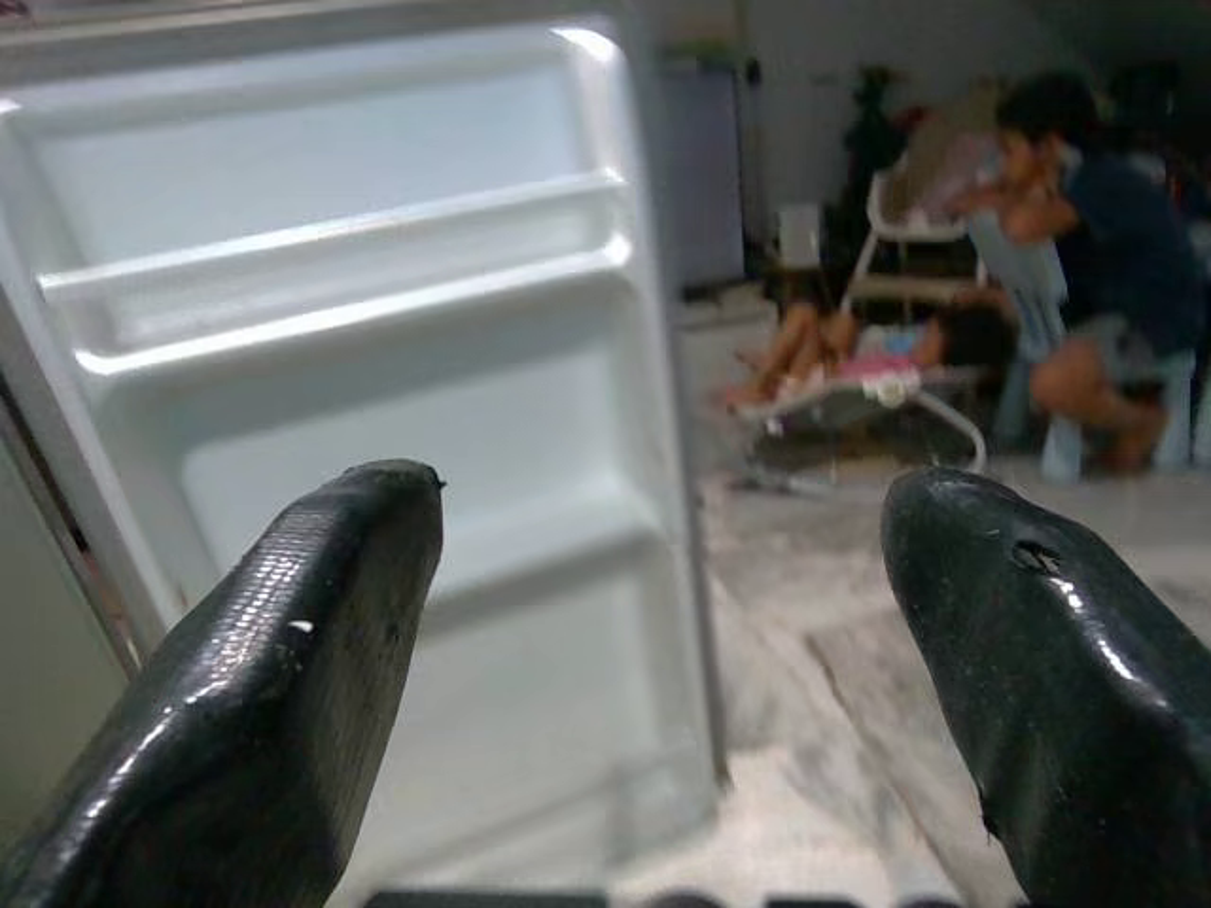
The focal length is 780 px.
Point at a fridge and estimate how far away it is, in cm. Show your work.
Location: (316, 237)
Edge pixels: (52, 477), (681, 410)
Size in the image = √((681 − 52)² + (477 − 410)²) = 633 px
True size ≈ 40.4 cm
Distance from the camera = focal length × true size / size in the image = 780 × 40.4 / 633 = 49.8 cm
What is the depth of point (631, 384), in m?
0.58
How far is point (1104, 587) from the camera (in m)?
0.07
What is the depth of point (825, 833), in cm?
99.9
